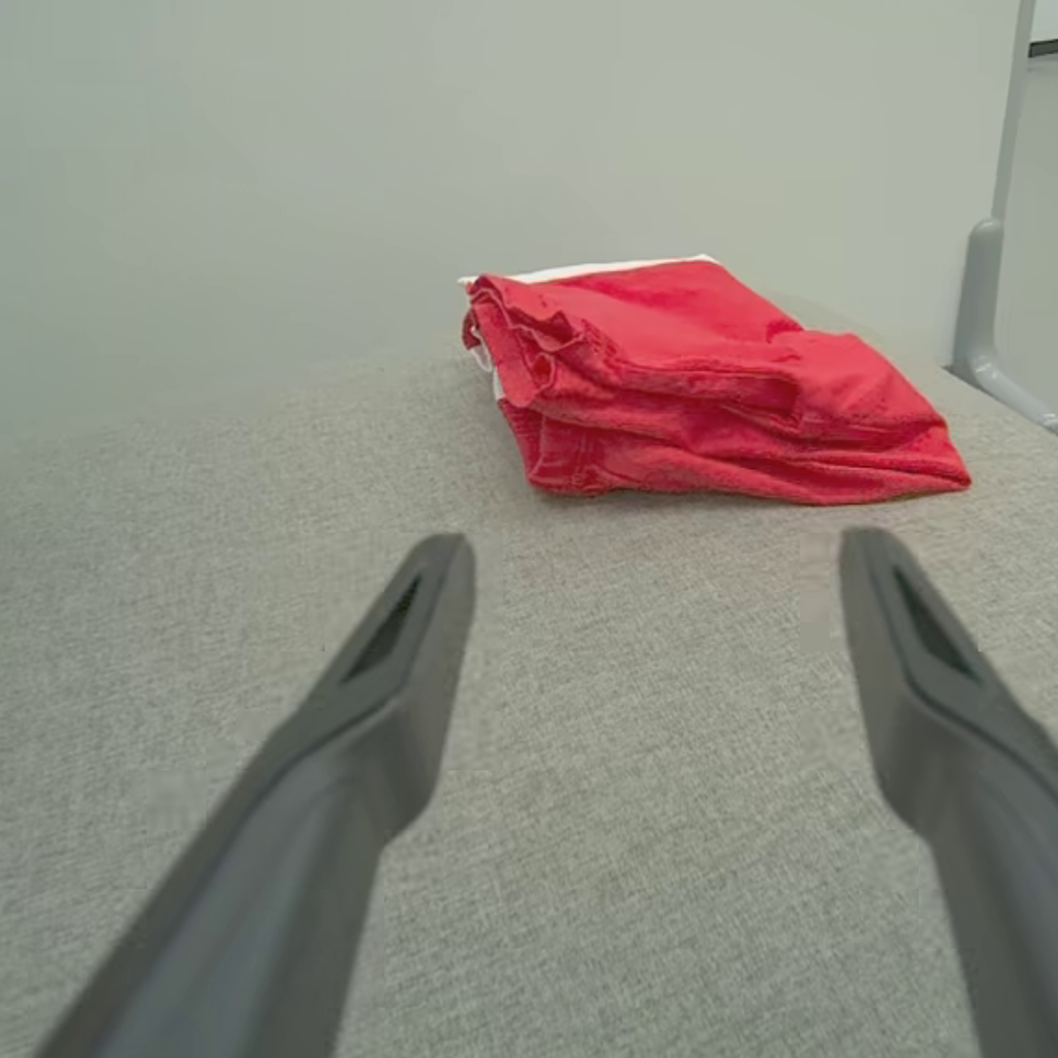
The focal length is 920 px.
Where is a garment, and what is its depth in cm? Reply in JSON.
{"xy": [674, 392], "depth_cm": 30.6}
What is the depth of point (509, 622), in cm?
27.8
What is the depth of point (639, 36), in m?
0.729
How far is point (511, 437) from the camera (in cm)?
37.4
